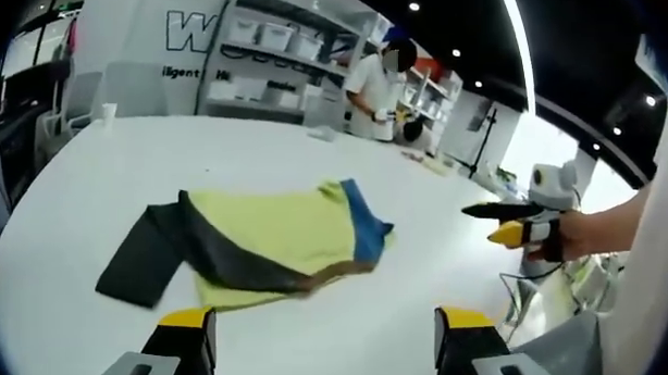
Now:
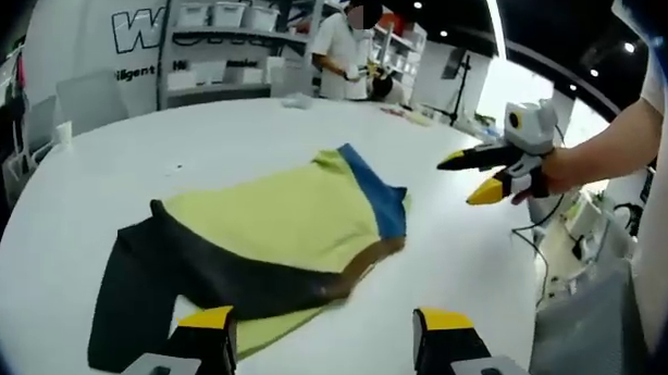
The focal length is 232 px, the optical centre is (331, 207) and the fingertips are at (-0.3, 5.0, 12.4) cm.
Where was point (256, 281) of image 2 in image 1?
[245, 264]
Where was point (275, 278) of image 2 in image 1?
[260, 266]
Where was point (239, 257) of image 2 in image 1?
[238, 247]
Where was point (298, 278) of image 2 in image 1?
[277, 271]
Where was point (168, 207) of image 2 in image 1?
[192, 198]
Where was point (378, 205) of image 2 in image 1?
[360, 234]
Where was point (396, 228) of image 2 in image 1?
[370, 255]
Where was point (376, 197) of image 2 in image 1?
[362, 227]
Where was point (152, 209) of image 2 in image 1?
[179, 196]
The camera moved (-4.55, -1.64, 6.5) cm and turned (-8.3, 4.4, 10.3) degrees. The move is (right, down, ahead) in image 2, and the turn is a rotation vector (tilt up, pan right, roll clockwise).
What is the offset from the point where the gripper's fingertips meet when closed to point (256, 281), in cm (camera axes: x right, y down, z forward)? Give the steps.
Match in image 1: (245, 264)
Lens distortion: small
Corrected for the turn = (245, 264) rotated by (8.3, -4.4, -10.3) degrees = (236, 247)
Parallax in y = 247 - 281 = -34 px
Pixels from centre = 247 - 207 = 40 px
Depth = (focal length × move down - pixels from centre × move ahead) / parallax = (232 × (-1.64) - 40 × 6.5) / (-34) = (-380.48 - 260) / (-34) = -640.48 / (-34) = 18.8 cm
Right of the camera ≈ -6.5 cm
Down from the camera ≈ 6.4 cm
From the fingertips = (right, down, depth) - fingertips = (-6.5, 6.4, 18.8) - (-0.3, 5.0, 12.4) = (-6.2, 1.4, 6.4) cm
Between the fingers? no
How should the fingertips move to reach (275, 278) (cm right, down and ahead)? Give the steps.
Match in image 1: (260, 266)
Lens distortion: small
Corrected for the turn = (260, 266) rotated by (8.3, -4.4, -10.3) degrees = (251, 246)
Parallax in y = 246 - 278 = -32 px
Pixels from centre = 246 - 207 = 39 px
Depth = (focal length × move down - pixels from centre × move ahead) / parallax = (232 × (-1.64) - 39 × 6.5) / (-32) = (-380.48 - 253.5) / (-32) = -633.98 / (-32) = 19.8 cm
Right of the camera ≈ -5.0 cm
Down from the camera ≈ 6.4 cm
From the fingertips = (right, down, depth) - fingertips = (-5.0, 6.4, 19.8) - (-0.3, 5.0, 12.4) = (-4.7, 1.4, 7.4) cm
Between the fingers? no
